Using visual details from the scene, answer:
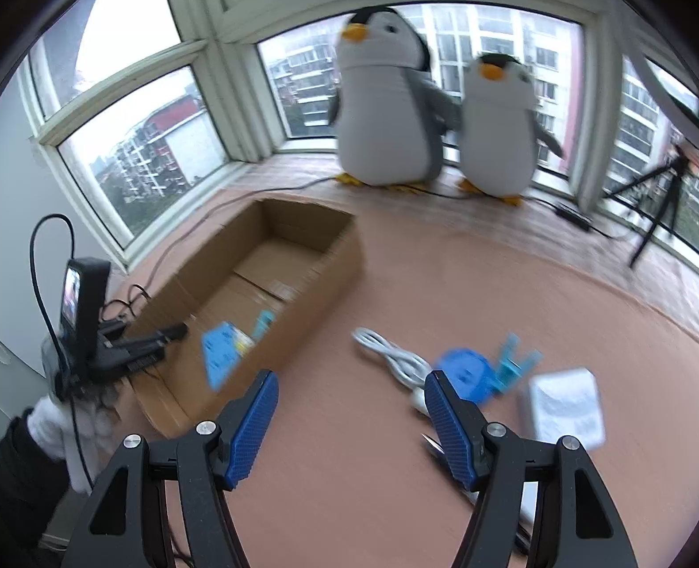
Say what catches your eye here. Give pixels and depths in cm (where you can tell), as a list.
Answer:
- white box (566, 408): 14.0 cm
- white cable (393, 358)
- tripod (679, 167)
- light blue clip (512, 363): 19.3 cm

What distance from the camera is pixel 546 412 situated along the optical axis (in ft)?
0.473

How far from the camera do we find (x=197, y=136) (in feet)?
1.699

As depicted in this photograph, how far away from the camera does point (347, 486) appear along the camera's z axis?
0.164m

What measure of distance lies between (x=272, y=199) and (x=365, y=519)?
347 mm

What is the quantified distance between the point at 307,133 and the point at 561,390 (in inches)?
26.71

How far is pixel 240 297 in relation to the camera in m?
0.307

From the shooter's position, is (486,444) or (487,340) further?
(487,340)

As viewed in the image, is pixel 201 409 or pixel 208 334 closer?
pixel 201 409

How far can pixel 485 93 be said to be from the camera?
0.243m

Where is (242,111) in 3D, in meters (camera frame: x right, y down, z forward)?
(-0.255, -0.421, 0.527)

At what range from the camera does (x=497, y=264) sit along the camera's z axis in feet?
0.891

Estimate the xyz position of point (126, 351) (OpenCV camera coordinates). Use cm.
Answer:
(-20.0, 5.6, 17.8)

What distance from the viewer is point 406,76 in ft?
0.900

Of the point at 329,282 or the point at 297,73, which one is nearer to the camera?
the point at 329,282

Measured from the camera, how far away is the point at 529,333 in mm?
212

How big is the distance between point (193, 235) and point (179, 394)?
32.0 cm

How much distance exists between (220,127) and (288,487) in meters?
0.721
